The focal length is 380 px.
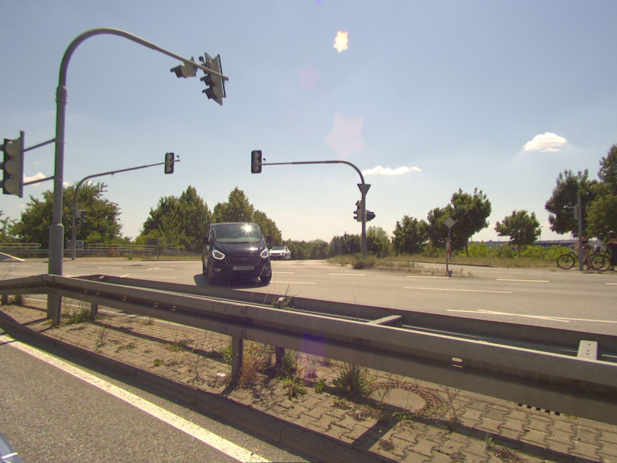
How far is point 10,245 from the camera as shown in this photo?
29311mm

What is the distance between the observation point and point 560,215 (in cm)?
3621

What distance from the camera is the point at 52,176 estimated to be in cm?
671

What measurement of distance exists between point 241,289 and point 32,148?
5889 millimetres

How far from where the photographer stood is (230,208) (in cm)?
4401

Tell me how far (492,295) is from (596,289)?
3690 mm

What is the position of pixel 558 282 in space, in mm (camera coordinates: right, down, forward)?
(7802, 1547, 12621)

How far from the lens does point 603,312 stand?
7525 mm

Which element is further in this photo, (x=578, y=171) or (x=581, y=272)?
(x=578, y=171)

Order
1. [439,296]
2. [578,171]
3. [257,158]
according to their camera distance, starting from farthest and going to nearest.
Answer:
[578,171], [257,158], [439,296]

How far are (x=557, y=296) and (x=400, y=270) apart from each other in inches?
268

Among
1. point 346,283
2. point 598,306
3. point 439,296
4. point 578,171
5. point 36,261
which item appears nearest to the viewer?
point 598,306

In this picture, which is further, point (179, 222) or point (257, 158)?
point (179, 222)

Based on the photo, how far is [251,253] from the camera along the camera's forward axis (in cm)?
1210

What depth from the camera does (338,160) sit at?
2118 cm

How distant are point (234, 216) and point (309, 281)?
3329cm

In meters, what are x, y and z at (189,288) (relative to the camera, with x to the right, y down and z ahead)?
(-3.40, 1.59, 10.80)

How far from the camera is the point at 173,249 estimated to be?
3844cm

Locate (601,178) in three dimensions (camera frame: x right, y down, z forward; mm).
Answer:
(20445, -3596, 28372)

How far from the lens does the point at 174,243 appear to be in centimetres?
3953

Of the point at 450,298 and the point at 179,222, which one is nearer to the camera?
the point at 450,298

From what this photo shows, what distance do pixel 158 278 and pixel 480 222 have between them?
39215mm

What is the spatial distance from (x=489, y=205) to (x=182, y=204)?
35302mm
